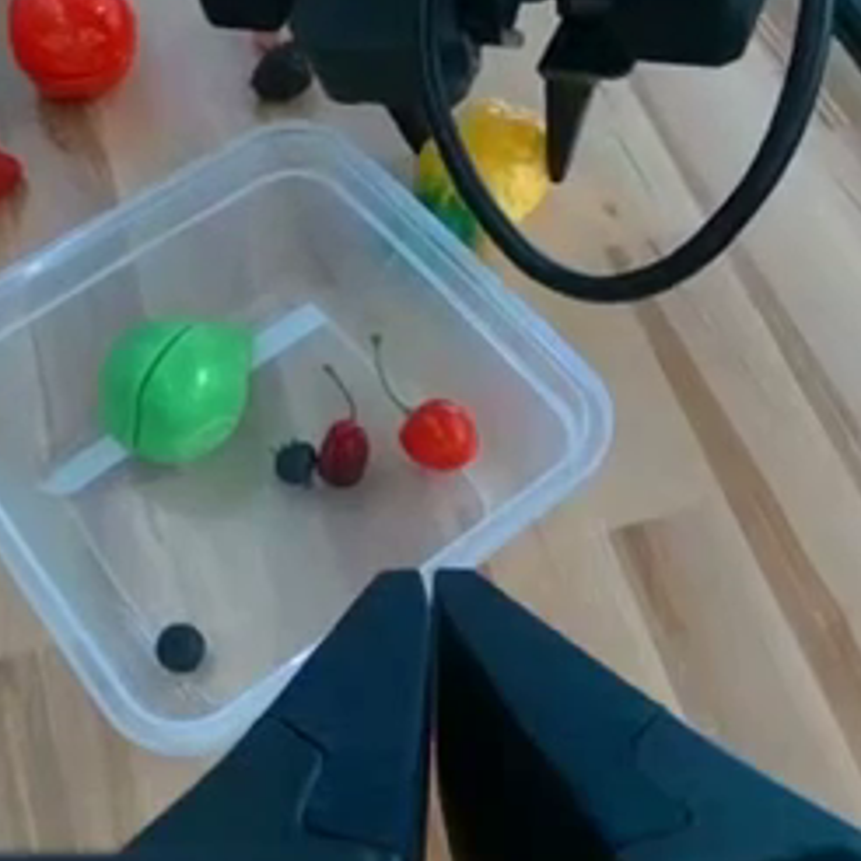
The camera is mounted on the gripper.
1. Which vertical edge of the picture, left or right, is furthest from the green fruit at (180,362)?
right
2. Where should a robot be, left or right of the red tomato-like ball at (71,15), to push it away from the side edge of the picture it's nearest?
left
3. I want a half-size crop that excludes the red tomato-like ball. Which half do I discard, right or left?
left
